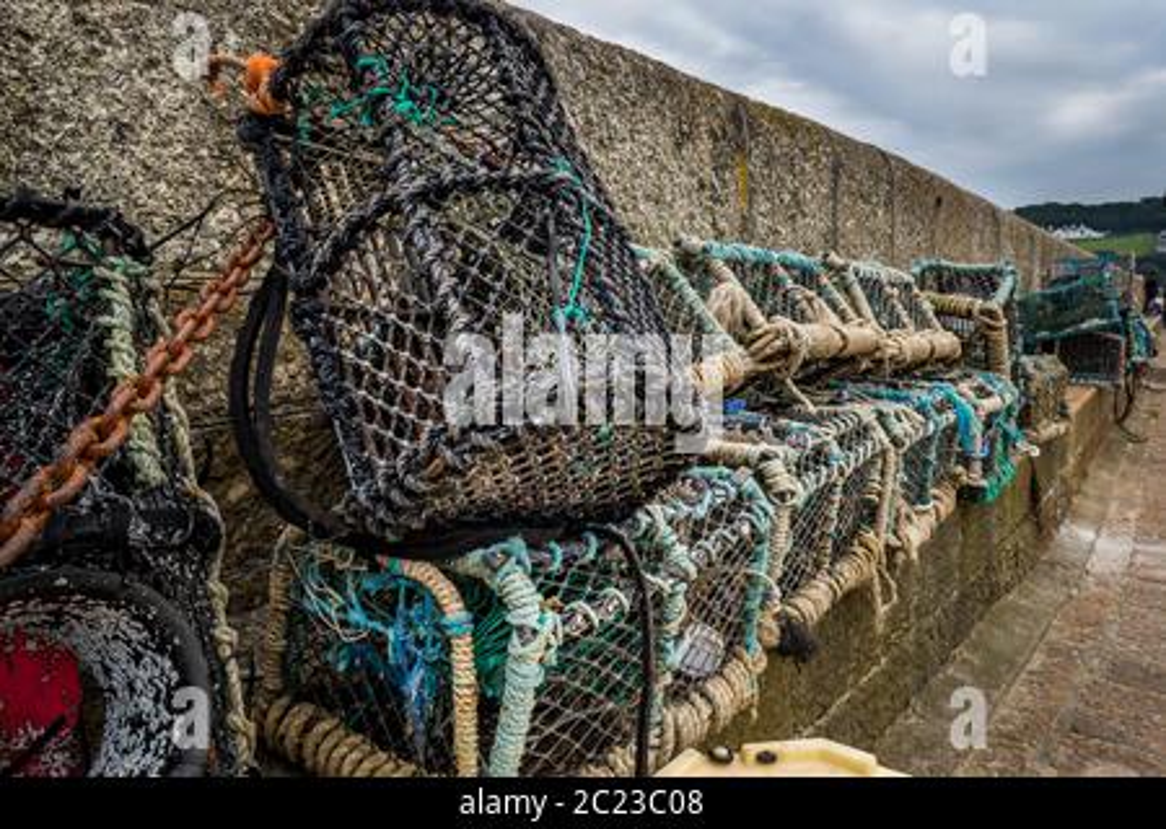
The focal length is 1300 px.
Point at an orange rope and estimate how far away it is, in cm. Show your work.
Location: (252, 79)
Edges: (211, 55), (286, 104)
Size in pixels = sqrt((286 - 211)^2 + (104 - 55)^2) = 90 px
Real size: about 9.2 cm
Depth = focal length * real size / size in pixels = 1300 * 9.2 / 90 = 132.9 cm
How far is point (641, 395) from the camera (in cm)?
123.2
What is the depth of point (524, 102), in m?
1.367
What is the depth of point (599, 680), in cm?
158.1
